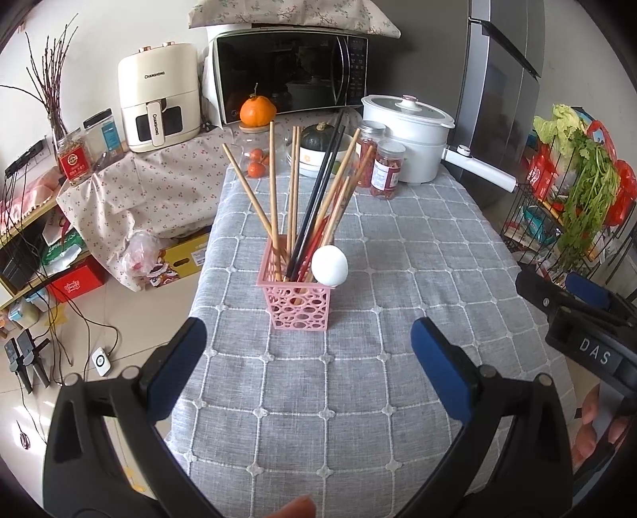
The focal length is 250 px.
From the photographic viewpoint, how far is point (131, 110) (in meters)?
0.430

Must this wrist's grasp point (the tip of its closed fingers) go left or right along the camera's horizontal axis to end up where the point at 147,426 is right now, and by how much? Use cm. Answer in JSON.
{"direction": "left", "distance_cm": 4.3}

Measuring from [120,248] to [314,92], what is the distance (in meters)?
0.754

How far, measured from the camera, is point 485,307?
309mm

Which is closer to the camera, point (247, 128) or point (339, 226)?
point (339, 226)

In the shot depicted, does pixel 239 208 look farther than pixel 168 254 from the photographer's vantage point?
No

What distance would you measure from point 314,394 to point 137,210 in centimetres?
65.0

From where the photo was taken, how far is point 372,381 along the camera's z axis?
250 millimetres

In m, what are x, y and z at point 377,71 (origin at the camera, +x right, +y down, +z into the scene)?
(0.273, -0.703, 0.741)

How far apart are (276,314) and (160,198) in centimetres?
54.0

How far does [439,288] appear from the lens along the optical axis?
342 millimetres

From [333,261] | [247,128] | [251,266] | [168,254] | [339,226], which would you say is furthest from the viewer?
[168,254]

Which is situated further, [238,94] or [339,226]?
[238,94]

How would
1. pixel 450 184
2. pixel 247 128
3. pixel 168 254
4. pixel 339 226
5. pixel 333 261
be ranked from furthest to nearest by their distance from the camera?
1. pixel 168 254
2. pixel 450 184
3. pixel 247 128
4. pixel 339 226
5. pixel 333 261

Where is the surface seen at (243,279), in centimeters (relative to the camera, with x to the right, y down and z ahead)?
(-9.7, 4.3, 35.8)

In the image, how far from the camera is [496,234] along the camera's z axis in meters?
0.426

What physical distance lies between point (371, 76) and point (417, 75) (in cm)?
23.4

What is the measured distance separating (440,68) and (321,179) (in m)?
0.688

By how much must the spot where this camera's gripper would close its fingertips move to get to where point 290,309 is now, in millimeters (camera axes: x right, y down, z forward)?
(-19, 31, 141)

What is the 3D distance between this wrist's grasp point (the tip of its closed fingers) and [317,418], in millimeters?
172

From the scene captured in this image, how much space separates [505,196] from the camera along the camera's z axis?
1.099 m

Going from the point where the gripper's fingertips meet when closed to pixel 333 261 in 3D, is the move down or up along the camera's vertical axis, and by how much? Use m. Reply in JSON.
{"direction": "up", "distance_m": 0.026}

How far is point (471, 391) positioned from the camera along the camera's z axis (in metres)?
0.057

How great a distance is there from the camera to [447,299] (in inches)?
12.87

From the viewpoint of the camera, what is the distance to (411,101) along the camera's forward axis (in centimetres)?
46.4

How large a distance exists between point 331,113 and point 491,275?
645 millimetres

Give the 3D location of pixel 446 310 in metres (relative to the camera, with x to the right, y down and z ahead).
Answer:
(0.204, 0.088, 0.314)
